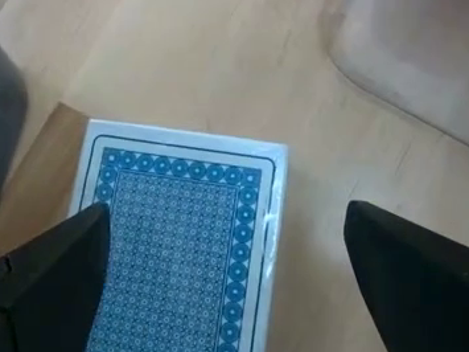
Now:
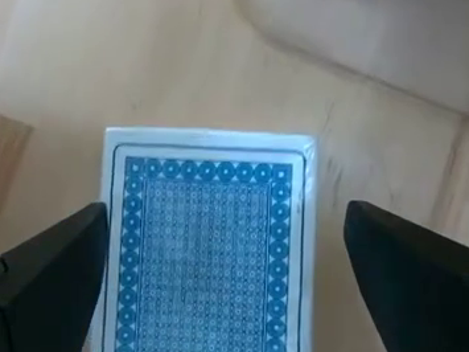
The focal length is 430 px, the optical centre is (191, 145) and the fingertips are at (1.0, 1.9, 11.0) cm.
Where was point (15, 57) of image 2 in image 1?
[102, 61]
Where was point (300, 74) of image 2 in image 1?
[377, 120]
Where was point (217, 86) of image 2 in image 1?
[291, 117]
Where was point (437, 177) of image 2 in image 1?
out of view
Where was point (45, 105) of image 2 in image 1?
[120, 109]
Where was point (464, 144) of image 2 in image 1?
out of view
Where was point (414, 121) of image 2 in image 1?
out of view
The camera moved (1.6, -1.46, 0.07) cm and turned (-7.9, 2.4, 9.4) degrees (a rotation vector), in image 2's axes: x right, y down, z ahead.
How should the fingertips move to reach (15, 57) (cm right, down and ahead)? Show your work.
Same point in image 1: (102, 61)
Lens distortion: small
Without the rotation = (102, 61) rotated by (7.9, -2.4, -9.4) degrees = (61, 15)
Parallax in x = 61 − 15 = 46 px
Pixels from centre = 61 − 191 = -130 px
Depth = (focal length × move right − pixels from centre × move ahead) ÷ parallax = (430 × 1.6 − (-130) × 0.07) ÷ 46 = (688 − (-9.1)) ÷ 46 = 697.1 ÷ 46 = 15.2 cm
Right of the camera = (x − centre x) × depth ÷ focal length = (15 − 191) × 15.2 ÷ 430 = -6.2 cm
Down from the camera = (y − centre y) × depth ÷ focal length = (57 − 145) × 15.2 ÷ 430 = -3.1 cm
From the fingertips = (right, down, depth) − fingertips = (-6.2, -3.1, 15.2) − (1.0, 1.9, 11.0) = (-7.2, -5.0, 4.2) cm
Is that point where the fingertips would close? no
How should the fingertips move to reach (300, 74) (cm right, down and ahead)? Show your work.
Same point in image 1: (377, 120)
Lens distortion: small
Without the rotation = (377, 120) rotated by (7.9, -2.4, -9.4) degrees = (348, 32)
Parallax in x = 348 − 300 = 48 px
Pixels from centre = 348 − 191 = 157 px
Depth = (focal length × move right − pixels from centre × move ahead) ÷ parallax = (430 × 1.6 − 157 × 0.07) ÷ 48 = (688 − 10.99) ÷ 48 = 677.01 ÷ 48 = 14.1 cm
Right of the camera = (x − centre x) × depth ÷ focal length = (300 − 191) × 14.1 ÷ 430 = 3.6 cm
Down from the camera = (y − centre y) × depth ÷ focal length = (74 − 145) × 14.1 ÷ 430 = -2.3 cm
From the fingertips = (right, down, depth) − fingertips = (3.6, -2.3, 14.1) − (1.0, 1.9, 11.0) = (2.6, -4.2, 3.1) cm
Is that point where the fingertips would close? no
